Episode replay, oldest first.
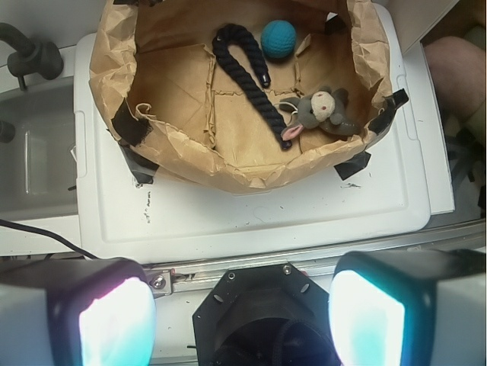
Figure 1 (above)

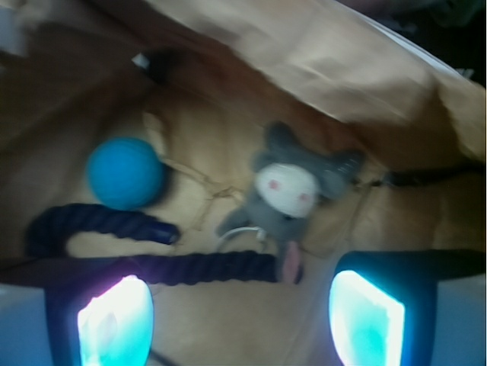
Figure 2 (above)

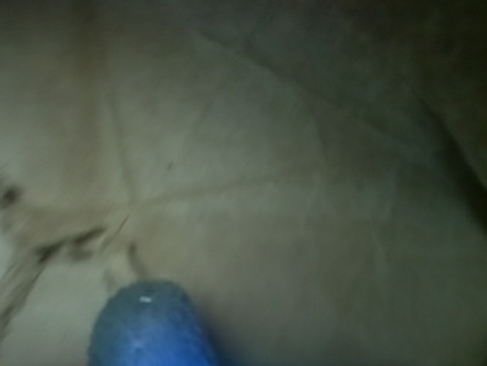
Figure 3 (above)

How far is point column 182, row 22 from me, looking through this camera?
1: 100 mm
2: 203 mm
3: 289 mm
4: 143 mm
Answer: 1: 100 mm
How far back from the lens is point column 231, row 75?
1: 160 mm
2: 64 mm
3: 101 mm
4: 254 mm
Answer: 3: 101 mm
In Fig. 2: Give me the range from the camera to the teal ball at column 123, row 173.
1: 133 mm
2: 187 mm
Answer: 1: 133 mm
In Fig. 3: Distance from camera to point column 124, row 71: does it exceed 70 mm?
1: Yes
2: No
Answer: 1: Yes
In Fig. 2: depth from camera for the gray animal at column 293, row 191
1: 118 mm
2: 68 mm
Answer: 1: 118 mm
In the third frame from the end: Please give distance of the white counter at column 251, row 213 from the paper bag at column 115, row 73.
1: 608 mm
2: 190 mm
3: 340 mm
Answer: 2: 190 mm
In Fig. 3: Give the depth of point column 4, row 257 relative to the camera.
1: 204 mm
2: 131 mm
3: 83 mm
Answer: 3: 83 mm
